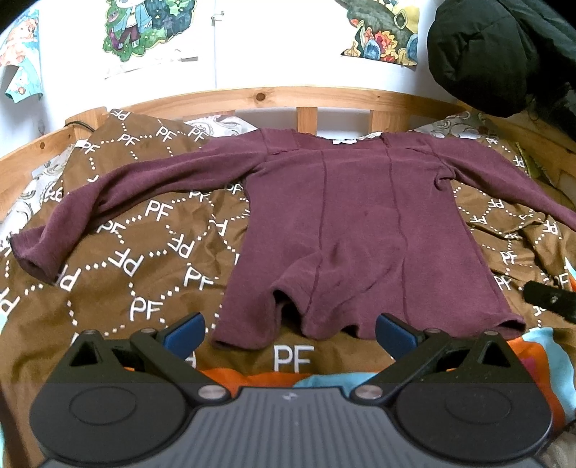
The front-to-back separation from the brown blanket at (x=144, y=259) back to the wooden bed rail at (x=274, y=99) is 0.275 m.
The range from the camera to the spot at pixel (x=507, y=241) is 0.324 m.
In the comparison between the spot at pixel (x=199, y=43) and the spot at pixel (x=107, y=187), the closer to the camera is the spot at pixel (x=107, y=187).
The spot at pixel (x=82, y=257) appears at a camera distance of 0.209 m.
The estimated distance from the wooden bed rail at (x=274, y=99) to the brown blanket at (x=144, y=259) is 0.458 m.
